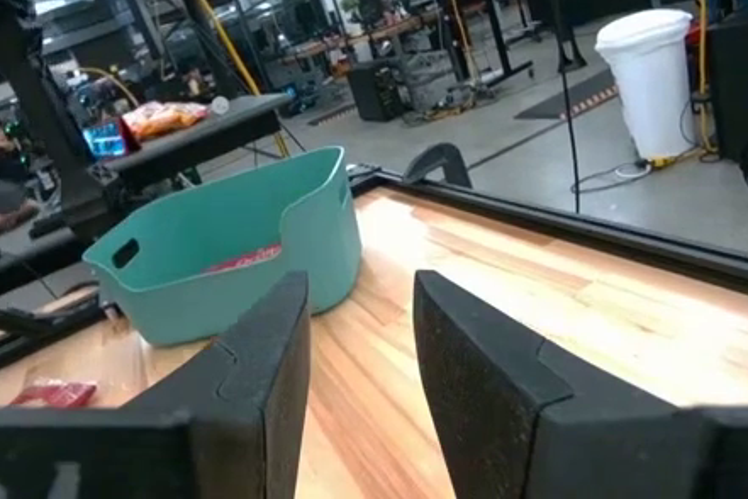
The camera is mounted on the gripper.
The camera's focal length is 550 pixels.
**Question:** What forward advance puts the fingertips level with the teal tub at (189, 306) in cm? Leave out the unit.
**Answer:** 33.3

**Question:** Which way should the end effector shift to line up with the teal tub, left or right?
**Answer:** left

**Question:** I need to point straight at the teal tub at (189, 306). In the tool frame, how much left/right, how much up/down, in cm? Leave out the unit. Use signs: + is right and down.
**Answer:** [-12.5, 21.2]

